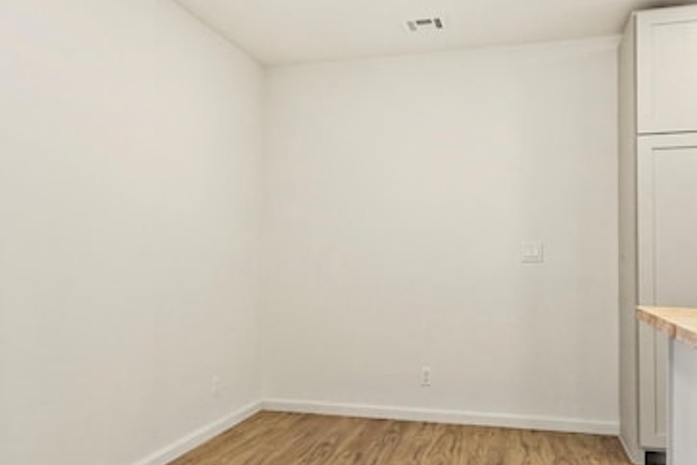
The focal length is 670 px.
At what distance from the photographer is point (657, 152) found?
3870 mm

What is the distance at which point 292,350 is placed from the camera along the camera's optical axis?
503 centimetres

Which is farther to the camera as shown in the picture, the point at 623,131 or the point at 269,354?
the point at 269,354

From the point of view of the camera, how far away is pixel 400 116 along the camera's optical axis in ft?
16.0

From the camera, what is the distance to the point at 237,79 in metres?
4.67

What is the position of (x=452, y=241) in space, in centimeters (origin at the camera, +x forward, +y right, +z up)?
(476, 72, -7)

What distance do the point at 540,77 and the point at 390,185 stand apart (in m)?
1.23

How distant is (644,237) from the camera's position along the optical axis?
12.7ft

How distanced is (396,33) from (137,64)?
1771mm

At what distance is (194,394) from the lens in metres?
3.99

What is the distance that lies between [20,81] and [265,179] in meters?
2.62

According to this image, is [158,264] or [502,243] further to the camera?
[502,243]

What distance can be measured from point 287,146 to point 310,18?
1.18 metres

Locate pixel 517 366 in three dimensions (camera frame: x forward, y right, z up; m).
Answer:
(4.62, 1.14, -0.91)

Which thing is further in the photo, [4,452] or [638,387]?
[638,387]

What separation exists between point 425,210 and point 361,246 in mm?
526

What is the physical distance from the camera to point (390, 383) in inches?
190

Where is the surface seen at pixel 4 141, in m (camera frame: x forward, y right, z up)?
(2.52, -1.32, 0.35)

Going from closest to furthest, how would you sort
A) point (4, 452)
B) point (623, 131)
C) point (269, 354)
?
point (4, 452)
point (623, 131)
point (269, 354)

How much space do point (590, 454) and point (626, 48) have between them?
2.43 metres

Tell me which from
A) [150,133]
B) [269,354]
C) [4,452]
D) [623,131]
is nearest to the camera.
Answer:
[4,452]

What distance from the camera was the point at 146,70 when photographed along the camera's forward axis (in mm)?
3523

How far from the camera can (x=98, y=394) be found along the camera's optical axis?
9.97 feet
